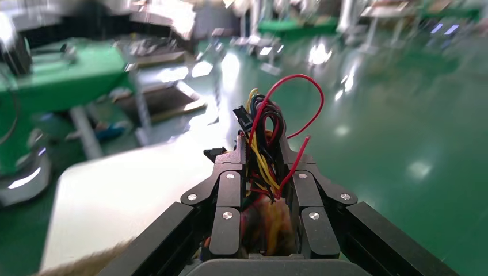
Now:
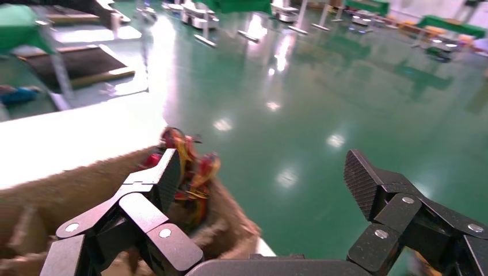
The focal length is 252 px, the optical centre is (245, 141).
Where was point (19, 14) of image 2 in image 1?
[115, 60]
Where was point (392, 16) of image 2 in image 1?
[485, 22]
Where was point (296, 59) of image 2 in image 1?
[365, 81]
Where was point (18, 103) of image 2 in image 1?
[109, 139]
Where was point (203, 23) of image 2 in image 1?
[269, 53]
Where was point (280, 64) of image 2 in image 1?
[348, 87]
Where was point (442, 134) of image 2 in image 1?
out of view
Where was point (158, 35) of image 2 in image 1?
[226, 70]
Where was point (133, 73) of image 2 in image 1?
[205, 106]
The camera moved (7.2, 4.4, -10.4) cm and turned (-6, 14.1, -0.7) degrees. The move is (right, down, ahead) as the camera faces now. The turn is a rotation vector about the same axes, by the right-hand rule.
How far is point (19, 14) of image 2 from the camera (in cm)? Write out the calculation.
In image 1: (115, 60)
Lens distortion: small
Corrected for the turn = (115, 60) rotated by (6, -14.1, 0.7) degrees = (15, 8)
Shift in y = 8 - 14 = -6 px, too small to triangulate
Depth ≈ 114.6 cm
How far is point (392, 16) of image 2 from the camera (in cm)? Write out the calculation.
In image 1: (485, 22)
Lens distortion: small
Corrected for the turn = (485, 22) rotated by (6, -14.1, 0.7) degrees = (397, 15)
Shift in x = 397 - 392 = 5 px, too small to triangulate
Depth ≈ 660.9 cm
